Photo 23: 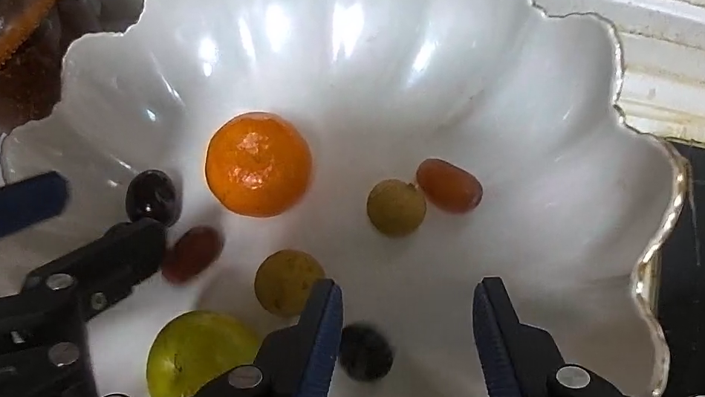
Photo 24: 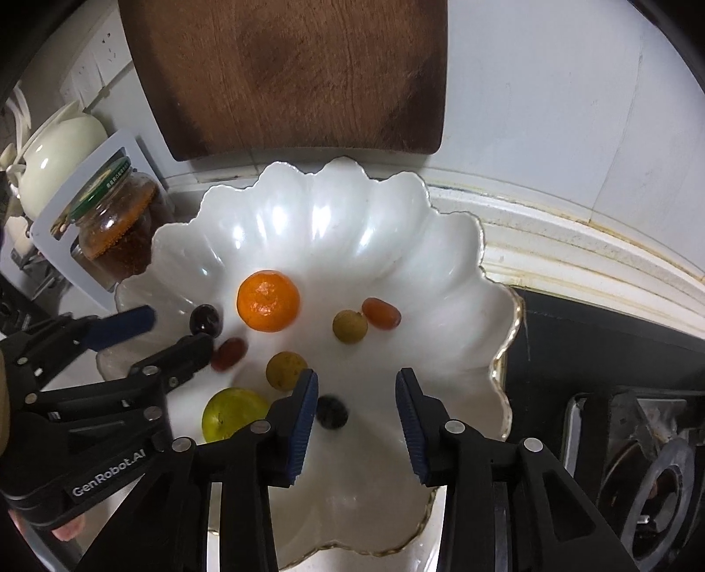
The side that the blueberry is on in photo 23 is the left.
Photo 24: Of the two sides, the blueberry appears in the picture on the left.
